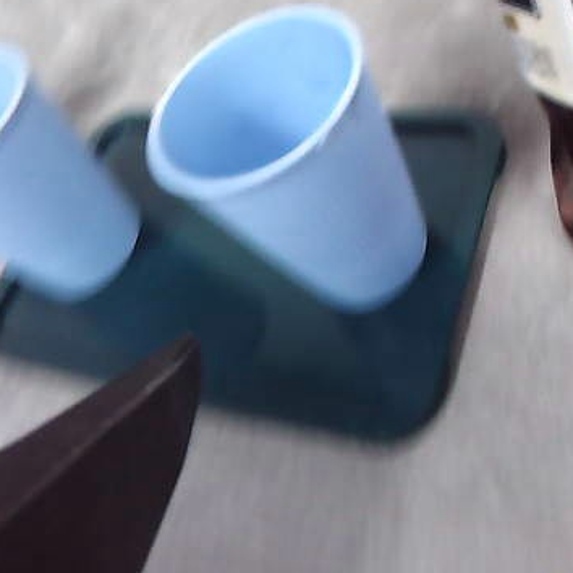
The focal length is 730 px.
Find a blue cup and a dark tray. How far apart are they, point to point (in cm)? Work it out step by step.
Blue cup: at (272, 131), depth ≈ 31.5 cm
Dark tray: at (287, 358), depth ≈ 32.0 cm
Gap across the image ≈ 9.9 cm
Depth gap = 32.0 - 31.5 = 0.5 cm
Total distance = √(gap across the image² + depth gap²) = √(9.9² + 0.5²) = 9.9 cm
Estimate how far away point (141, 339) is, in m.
0.355
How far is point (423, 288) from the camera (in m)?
0.316
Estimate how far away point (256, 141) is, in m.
0.311
